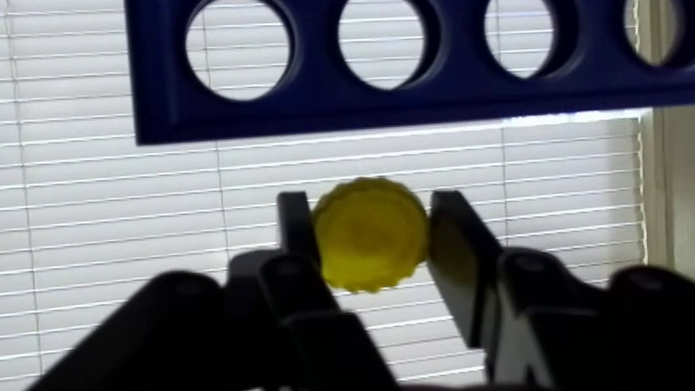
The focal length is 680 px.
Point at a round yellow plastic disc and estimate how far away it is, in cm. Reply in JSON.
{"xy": [368, 215], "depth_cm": 16.9}
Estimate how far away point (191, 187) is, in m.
0.689
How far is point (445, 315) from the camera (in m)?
0.746
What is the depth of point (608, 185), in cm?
77.6
